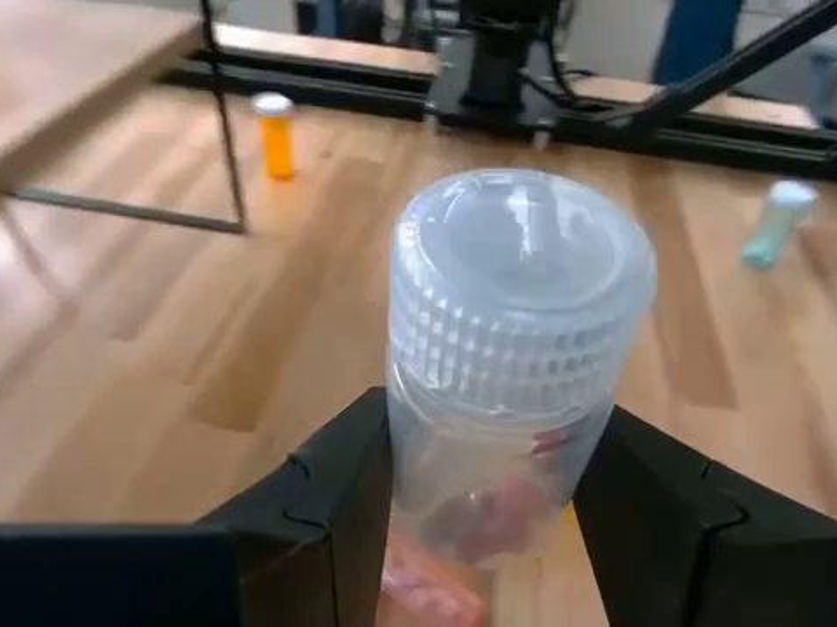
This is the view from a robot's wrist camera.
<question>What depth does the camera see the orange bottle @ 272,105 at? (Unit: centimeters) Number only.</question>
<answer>43.5</answer>
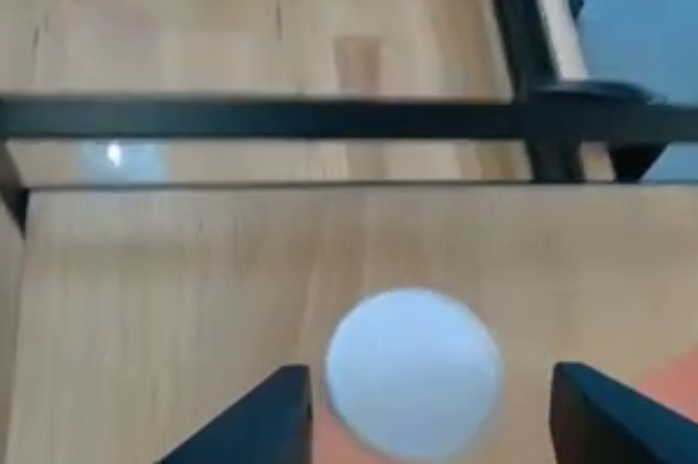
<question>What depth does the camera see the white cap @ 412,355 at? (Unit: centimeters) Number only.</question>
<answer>11.1</answer>
